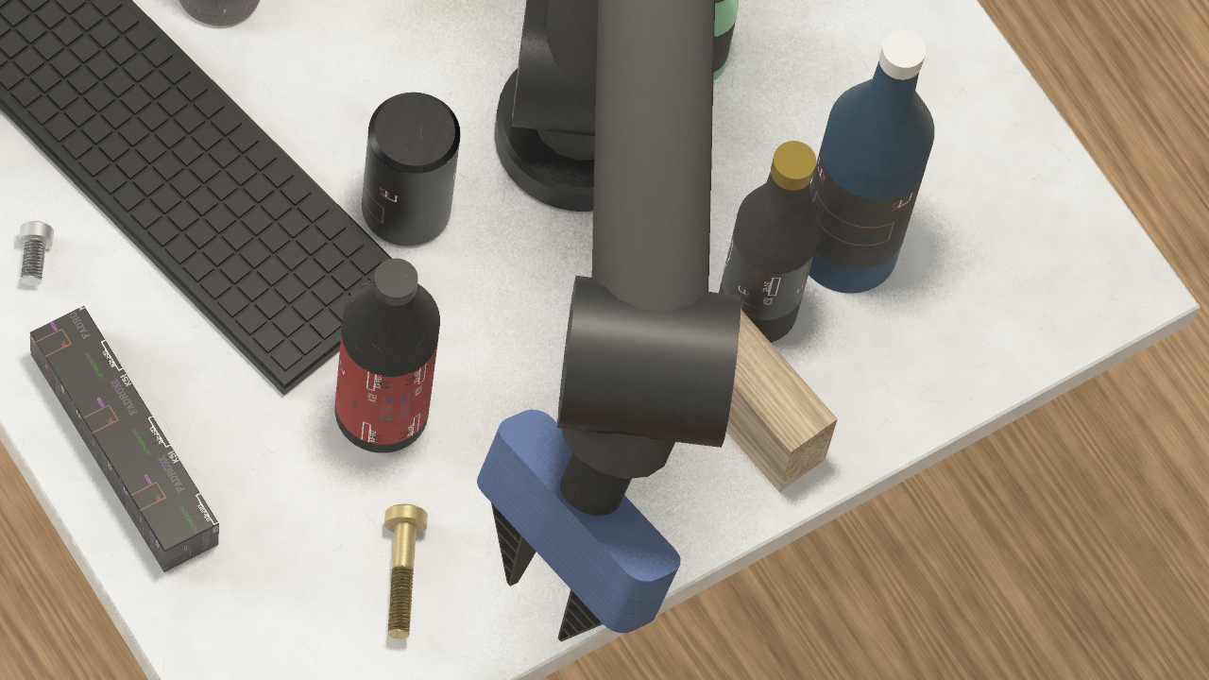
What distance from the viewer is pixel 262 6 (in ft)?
12.25

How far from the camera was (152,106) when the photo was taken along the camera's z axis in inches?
144.50

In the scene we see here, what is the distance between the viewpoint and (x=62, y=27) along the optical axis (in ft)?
12.12

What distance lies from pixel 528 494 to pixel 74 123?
0.60 m

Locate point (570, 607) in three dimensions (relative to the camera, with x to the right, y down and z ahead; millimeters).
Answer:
(-23, 176, 3272)

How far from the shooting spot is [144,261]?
3633 mm

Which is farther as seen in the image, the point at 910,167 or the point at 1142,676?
the point at 1142,676

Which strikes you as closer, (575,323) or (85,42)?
(575,323)

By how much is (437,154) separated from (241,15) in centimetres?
24.5

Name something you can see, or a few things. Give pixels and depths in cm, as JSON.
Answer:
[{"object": "bottle", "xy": [386, 360], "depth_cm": 344.7}]

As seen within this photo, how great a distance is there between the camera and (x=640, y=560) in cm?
320.8

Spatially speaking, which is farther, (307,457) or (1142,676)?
(1142,676)

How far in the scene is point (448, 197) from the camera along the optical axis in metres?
3.62

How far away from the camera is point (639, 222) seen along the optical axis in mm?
3117

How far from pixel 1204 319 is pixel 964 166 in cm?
88.4

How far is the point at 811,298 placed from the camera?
12.030 feet

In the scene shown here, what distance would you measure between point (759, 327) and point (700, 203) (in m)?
0.50

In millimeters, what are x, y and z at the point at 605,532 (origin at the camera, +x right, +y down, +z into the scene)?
(1, 124, 3216)
